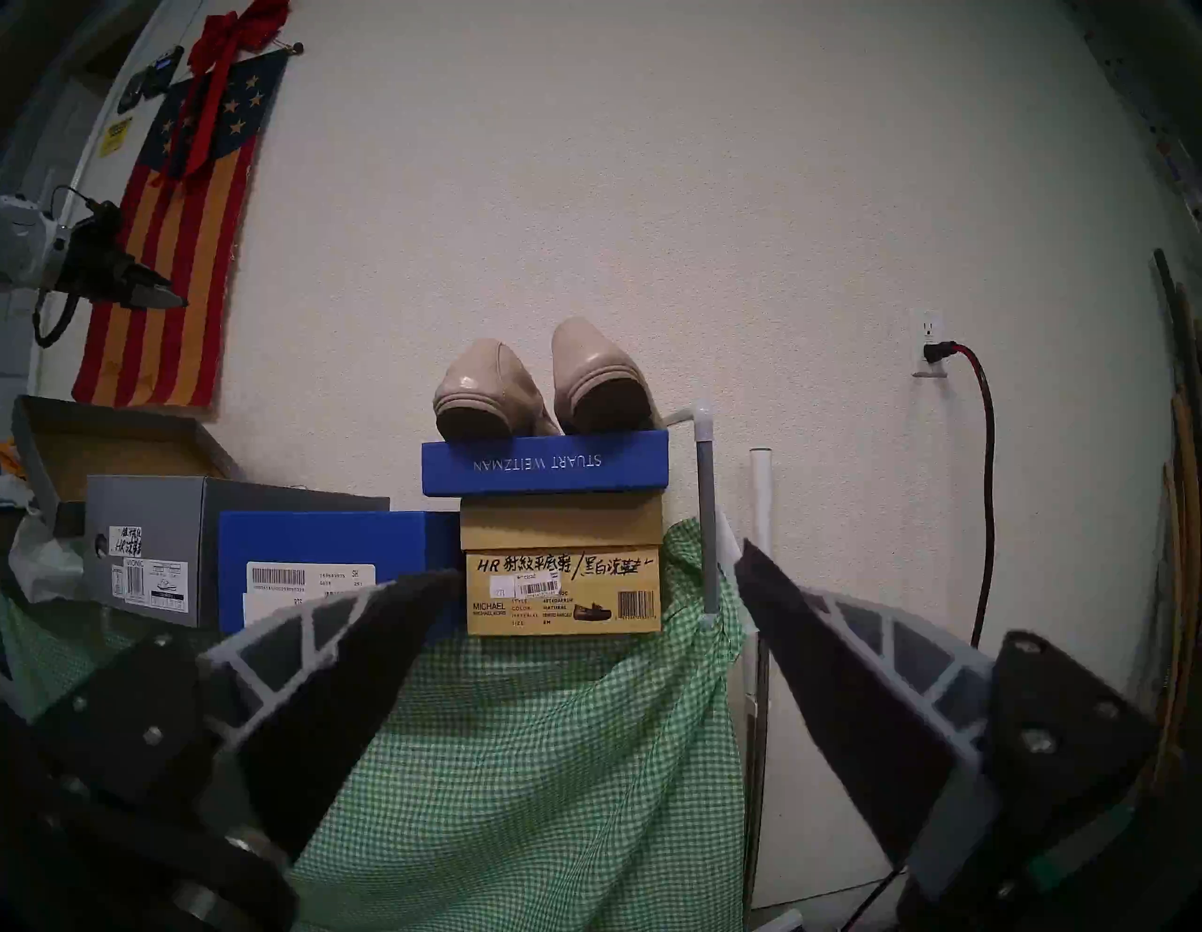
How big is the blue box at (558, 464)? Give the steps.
Physical size ≈ 16.5 cm
Endpoints: (422, 471), (668, 459)
Apparent size = sqrt((668 - 422)^2 + (471 - 459)^2) = 246 px
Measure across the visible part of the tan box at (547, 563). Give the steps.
Physical size ≈ 13.9 cm
Endpoints: (466, 565), (658, 562)
Apparent size = sqrt((658 - 466)^2 + (565 - 562)^2) = 192 px
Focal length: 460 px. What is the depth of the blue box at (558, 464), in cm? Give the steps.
Depth = focal length * physical size / apparent size = 460 * 16.5 / 246 = 30.9 cm
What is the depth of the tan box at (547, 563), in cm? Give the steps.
Depth = focal length * physical size / apparent size = 460 * 13.9 / 192 = 33.3 cm
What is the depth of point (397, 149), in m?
0.674
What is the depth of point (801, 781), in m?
0.613
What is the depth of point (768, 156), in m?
0.683
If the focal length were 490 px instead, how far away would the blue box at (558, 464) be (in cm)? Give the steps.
Depth = focal length * physical size / apparent size = 490 * 16.5 / 246 = 32.9 cm
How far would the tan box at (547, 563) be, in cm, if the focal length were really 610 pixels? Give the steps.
Depth = focal length * physical size / apparent size = 610 * 13.9 / 192 = 44.2 cm
